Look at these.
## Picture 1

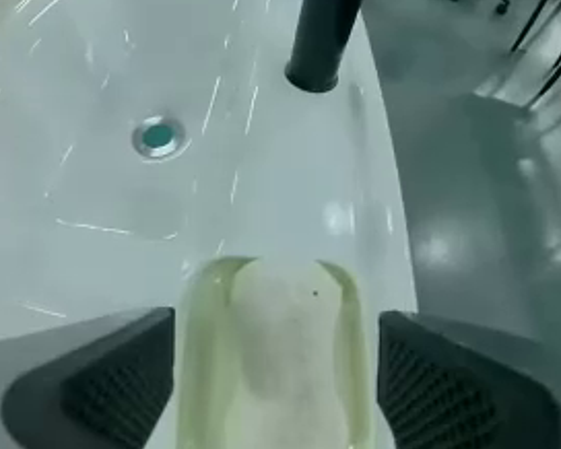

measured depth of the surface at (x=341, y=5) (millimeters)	166
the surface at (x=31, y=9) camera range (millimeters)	232
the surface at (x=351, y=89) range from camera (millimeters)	239
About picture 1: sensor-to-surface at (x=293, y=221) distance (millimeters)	183
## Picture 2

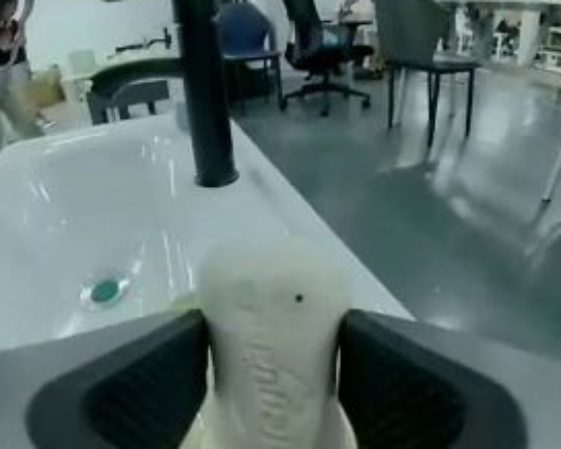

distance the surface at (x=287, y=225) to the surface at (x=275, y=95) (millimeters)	2623
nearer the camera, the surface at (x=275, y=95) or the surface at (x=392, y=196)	surface at (x=392, y=196)
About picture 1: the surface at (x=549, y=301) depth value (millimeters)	764
